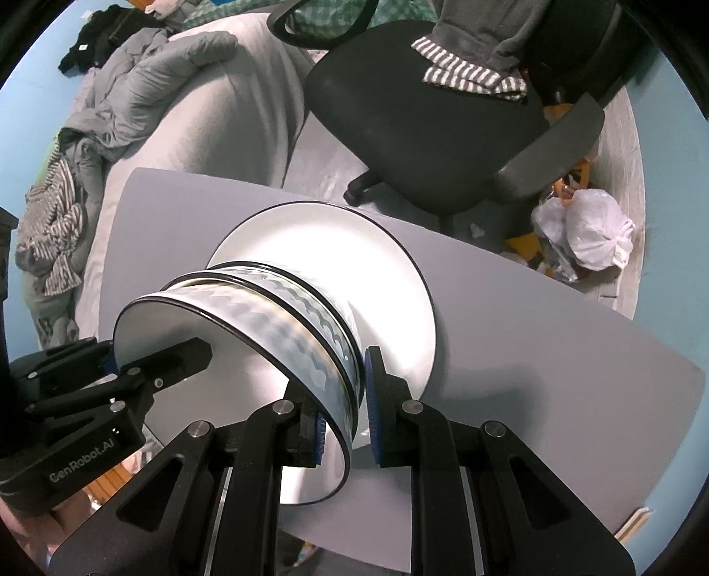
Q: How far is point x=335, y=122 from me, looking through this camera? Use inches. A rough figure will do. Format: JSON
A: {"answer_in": 18}
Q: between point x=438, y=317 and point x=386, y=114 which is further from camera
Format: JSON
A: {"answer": "point x=386, y=114"}
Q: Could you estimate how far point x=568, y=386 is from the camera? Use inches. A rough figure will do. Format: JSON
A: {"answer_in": 6}
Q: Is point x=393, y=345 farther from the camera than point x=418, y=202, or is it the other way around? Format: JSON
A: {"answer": "point x=418, y=202"}
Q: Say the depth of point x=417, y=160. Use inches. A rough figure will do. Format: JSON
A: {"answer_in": 16}
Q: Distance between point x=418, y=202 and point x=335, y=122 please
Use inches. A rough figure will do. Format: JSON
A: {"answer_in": 9}
